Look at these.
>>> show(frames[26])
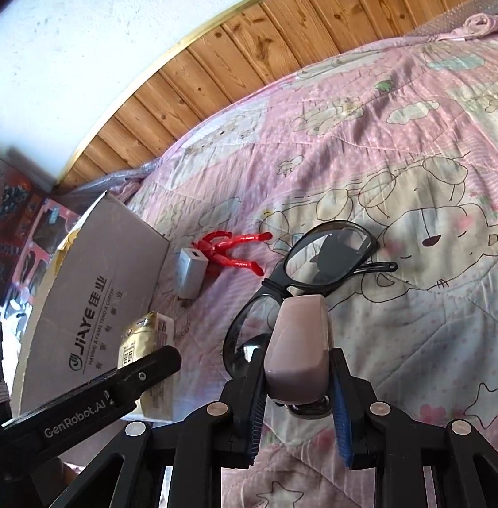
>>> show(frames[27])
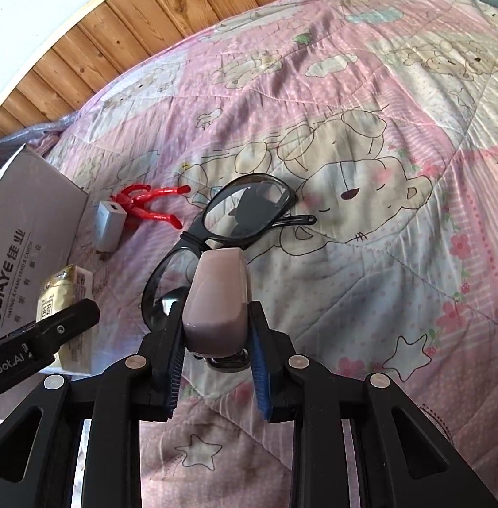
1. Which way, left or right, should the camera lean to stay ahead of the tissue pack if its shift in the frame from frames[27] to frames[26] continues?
right
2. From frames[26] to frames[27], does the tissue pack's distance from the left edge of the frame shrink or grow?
shrink
